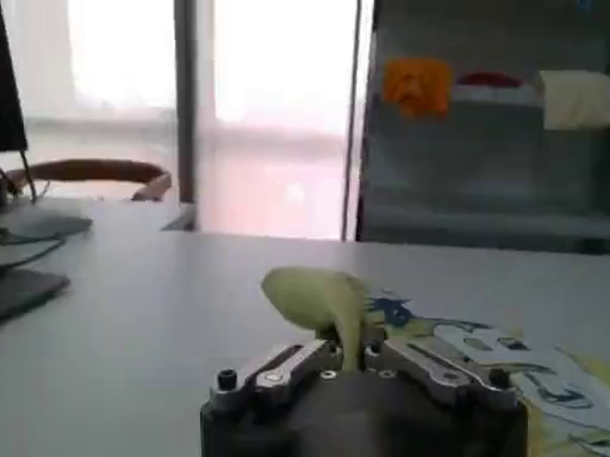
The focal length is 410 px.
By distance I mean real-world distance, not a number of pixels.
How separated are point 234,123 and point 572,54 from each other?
1.291 metres

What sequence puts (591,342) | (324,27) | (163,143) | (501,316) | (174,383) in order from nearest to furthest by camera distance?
(174,383)
(591,342)
(501,316)
(324,27)
(163,143)

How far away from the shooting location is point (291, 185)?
1.757 metres

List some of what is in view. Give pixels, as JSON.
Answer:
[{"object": "T-shirt", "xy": [322, 302]}]

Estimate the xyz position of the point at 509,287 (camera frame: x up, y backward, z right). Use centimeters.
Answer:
(-7.3, -48.8, 25.2)

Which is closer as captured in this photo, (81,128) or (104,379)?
(104,379)

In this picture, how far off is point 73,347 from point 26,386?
0.050 metres

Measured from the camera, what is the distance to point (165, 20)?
1664 millimetres

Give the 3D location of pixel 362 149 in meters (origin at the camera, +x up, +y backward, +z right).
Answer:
(0.199, -1.033, 0.146)

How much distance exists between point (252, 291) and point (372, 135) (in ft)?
3.741

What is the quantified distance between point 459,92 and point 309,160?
0.744m

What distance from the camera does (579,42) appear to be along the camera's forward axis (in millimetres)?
1388

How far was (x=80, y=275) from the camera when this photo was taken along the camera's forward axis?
0.472 metres

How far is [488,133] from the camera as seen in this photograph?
4.755ft

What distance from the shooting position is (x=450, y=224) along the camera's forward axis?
3.802 feet

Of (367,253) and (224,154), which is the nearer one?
(367,253)

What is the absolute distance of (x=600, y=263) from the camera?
0.590 m

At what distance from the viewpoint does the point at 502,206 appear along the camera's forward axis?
1.296 meters
